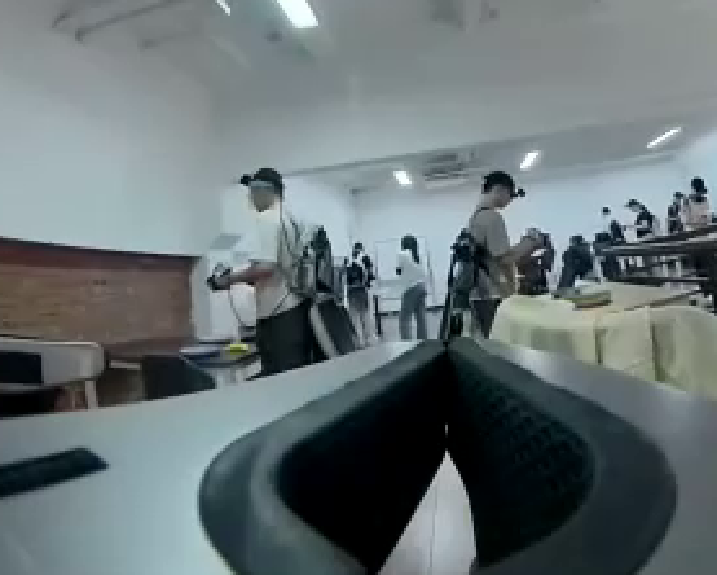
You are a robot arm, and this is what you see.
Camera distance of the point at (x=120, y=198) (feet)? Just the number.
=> 10
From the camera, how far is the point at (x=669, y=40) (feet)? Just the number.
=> 9
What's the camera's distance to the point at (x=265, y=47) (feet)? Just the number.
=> 12
